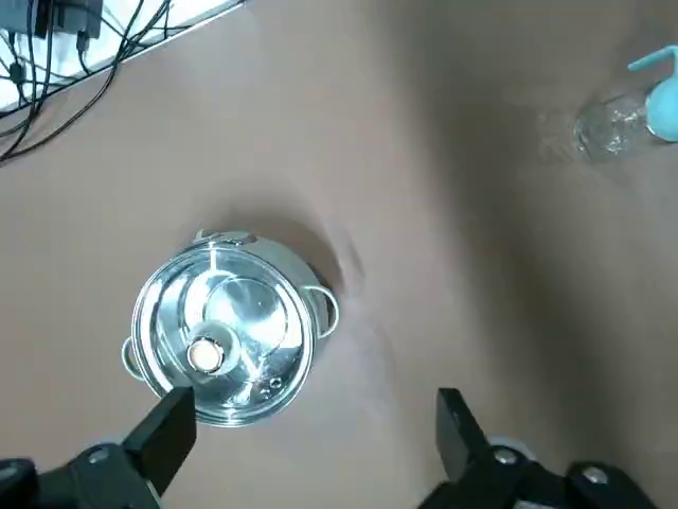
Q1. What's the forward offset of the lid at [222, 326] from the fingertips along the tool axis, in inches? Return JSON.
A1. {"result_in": 13.7}

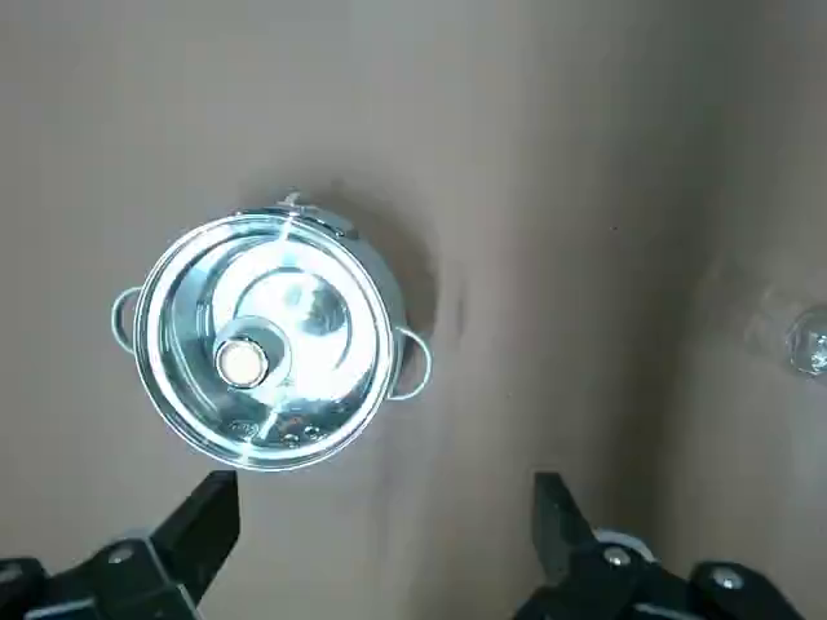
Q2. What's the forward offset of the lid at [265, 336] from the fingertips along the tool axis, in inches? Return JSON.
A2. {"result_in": 10.7}

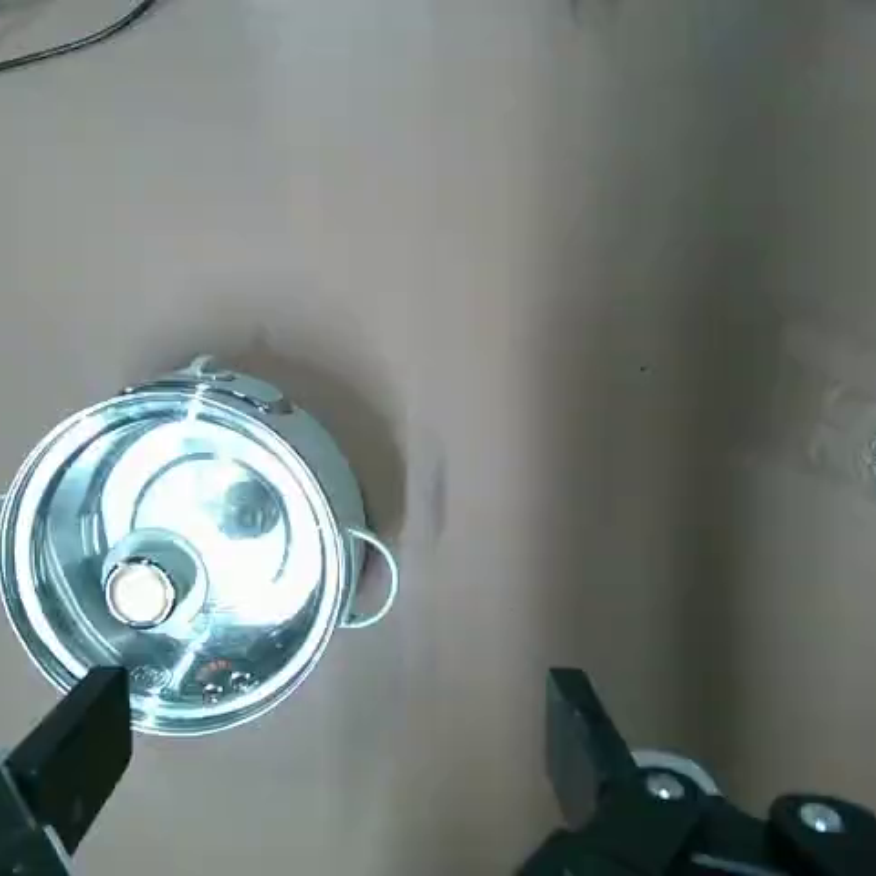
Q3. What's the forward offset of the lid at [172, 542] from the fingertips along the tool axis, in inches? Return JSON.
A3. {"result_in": 11.8}

